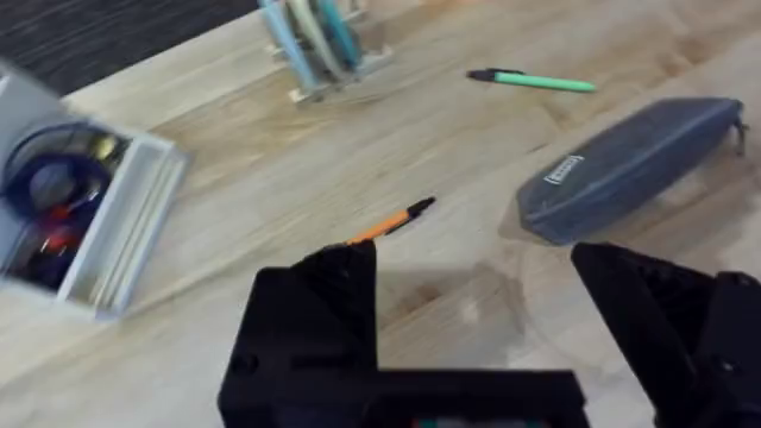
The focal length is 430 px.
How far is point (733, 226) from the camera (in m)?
0.464
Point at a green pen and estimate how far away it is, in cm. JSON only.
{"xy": [535, 81], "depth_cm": 49.7}
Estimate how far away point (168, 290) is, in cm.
45.7
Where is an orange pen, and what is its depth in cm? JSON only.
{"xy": [392, 222], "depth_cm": 46.4}
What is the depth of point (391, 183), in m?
0.480
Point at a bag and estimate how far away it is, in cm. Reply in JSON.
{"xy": [630, 168], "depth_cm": 37.9}
